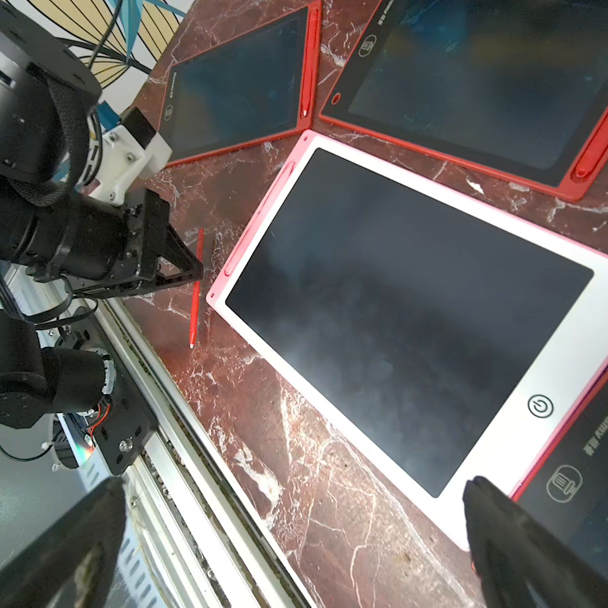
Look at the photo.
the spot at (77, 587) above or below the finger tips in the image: below
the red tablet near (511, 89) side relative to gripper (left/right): right
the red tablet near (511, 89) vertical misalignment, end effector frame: 10 centimeters up
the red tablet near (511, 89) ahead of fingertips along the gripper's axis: 23 centimeters
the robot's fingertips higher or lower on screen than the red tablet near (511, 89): lower
